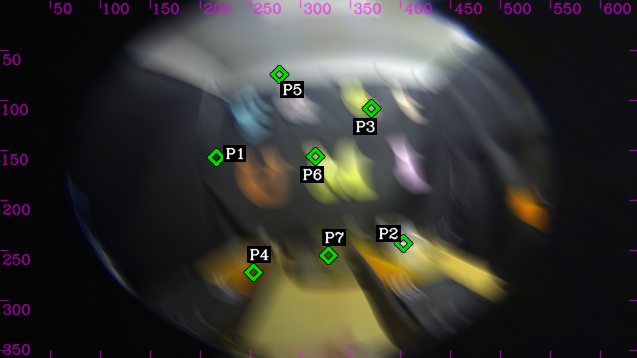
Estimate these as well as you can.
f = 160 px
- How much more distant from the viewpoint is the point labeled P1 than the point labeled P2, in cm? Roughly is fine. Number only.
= 43
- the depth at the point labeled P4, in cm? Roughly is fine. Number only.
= 9
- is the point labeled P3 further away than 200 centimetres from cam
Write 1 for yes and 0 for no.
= 0
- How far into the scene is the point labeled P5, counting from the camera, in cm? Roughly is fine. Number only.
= 102
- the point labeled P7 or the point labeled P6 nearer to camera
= point labeled P7
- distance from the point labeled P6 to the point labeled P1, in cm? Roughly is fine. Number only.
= 66
